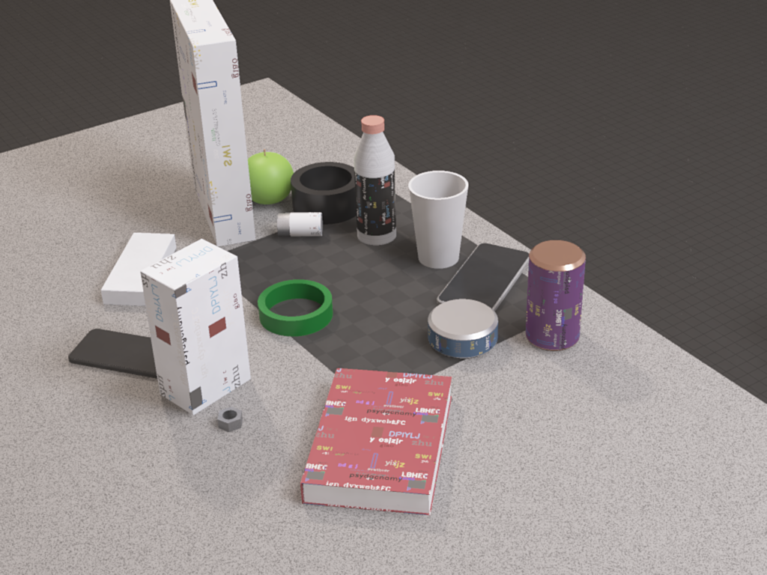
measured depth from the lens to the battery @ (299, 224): 1.69 meters
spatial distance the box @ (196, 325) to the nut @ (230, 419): 0.11 meters
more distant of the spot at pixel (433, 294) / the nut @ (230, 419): the spot at pixel (433, 294)
